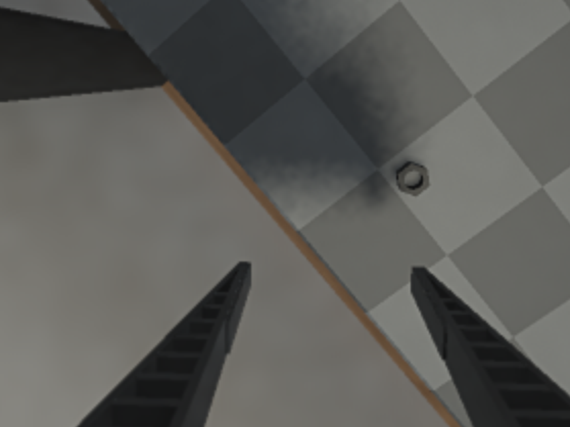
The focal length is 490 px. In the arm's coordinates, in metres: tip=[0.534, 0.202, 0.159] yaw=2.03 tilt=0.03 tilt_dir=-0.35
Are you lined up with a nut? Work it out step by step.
Nut: pixel (417, 186)
Where the gripper would land: (329, 220)
Error right in the image ~ 0.038 m
Error up in the image ~ 0.018 m
Image right, in the arm's axes = (cos(yaw), sin(yaw)) = (cos(2.03), sin(2.03)) = (-0.443, 0.896)
Image up, in the arm's axes = (-sin(yaw), cos(yaw)) = (-0.896, -0.443)
Move = error right * image right + error up * image up = 0.038 * (-0.443, 0.896) + 0.018 * (-0.896, -0.443) = (-0.033, 0.026) m
New position = tip + move = (0.534, 0.202) + (-0.033, 0.026) = (0.501, 0.228) m
Length of the move = sqrt((-0.033)**2 + 0.026**2) = 0.042 m
Lined up (within 0.02 m)? 0.042 >= 0.02, so no
